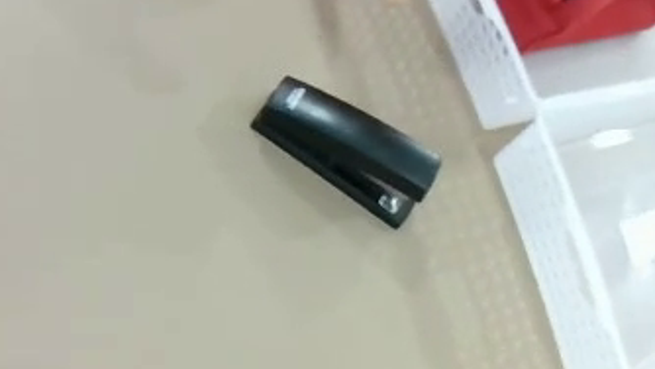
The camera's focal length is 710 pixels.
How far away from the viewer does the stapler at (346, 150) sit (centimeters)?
I'd say 42.2 cm.
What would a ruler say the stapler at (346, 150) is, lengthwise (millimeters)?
That's around 111 mm.
